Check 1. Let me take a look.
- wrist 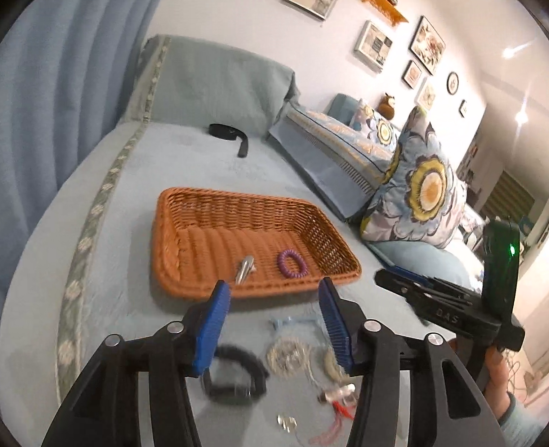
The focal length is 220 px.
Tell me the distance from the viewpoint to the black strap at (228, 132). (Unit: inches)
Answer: 36.5 in
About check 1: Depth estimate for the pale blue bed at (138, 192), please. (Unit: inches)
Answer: 15.1 in
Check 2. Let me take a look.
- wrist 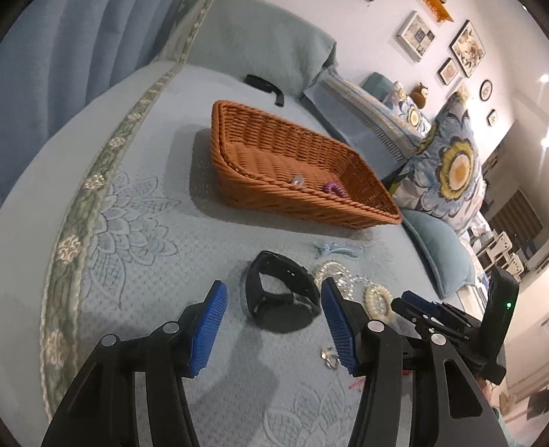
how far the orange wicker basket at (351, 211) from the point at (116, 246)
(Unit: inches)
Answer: 9.5 in
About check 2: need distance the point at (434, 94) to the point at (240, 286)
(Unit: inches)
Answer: 84.5 in
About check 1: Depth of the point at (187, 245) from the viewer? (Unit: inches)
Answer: 12.1 in
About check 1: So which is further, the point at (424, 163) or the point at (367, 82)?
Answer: the point at (367, 82)
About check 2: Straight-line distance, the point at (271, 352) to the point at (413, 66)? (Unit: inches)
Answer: 75.1 in
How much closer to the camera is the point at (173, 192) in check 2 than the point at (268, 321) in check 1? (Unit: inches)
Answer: 1.9 in
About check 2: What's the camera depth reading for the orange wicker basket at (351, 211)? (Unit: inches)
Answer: 9.5 in
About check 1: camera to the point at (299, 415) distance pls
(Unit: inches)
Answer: 6.9 in
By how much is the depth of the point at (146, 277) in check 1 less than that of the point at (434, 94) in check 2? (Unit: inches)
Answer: 41.0 in
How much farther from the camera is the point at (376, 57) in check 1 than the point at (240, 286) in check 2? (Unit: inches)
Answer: 37.9 in
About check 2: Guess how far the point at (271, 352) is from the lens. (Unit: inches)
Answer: 6.2 in
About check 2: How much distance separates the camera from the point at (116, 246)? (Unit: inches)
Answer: 6.0 in
